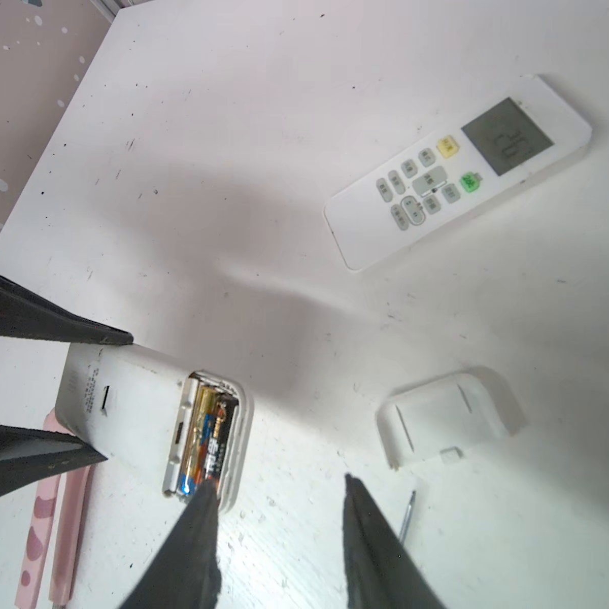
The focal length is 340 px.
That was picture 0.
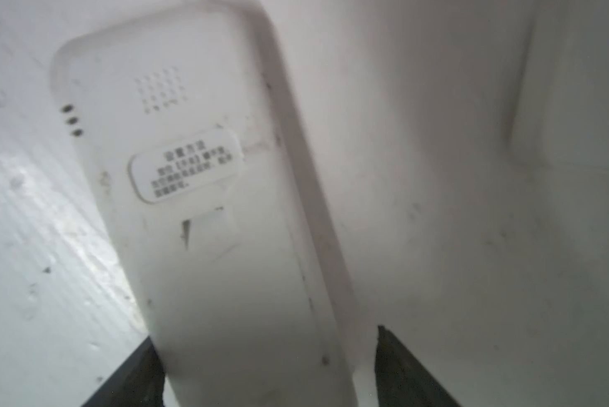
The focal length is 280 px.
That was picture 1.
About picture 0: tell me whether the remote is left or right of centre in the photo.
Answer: right
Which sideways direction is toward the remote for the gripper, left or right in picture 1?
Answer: left
